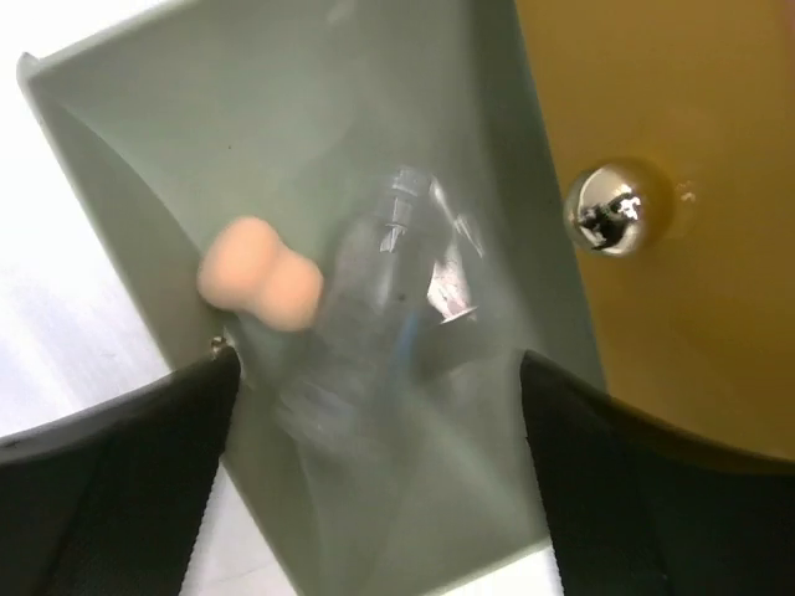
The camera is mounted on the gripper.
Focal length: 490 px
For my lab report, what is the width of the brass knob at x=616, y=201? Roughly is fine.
0.02 meters
